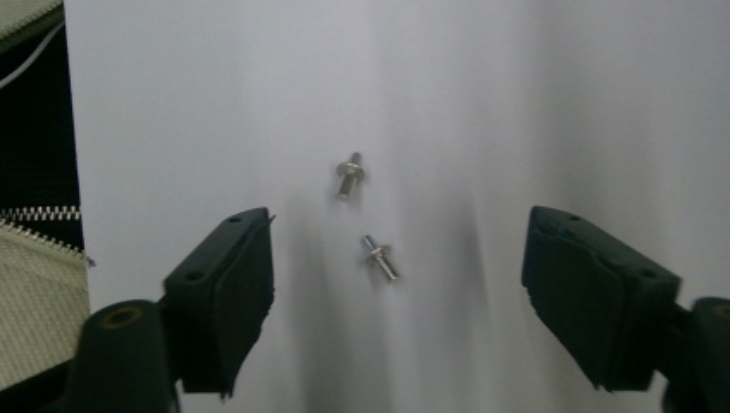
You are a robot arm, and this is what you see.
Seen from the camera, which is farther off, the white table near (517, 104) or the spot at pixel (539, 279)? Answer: The white table near (517, 104)
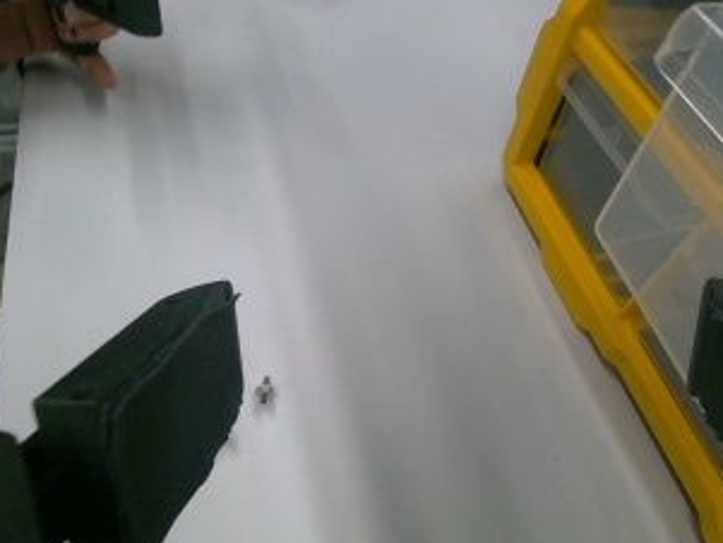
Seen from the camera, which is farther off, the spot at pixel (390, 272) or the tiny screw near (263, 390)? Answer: The spot at pixel (390, 272)
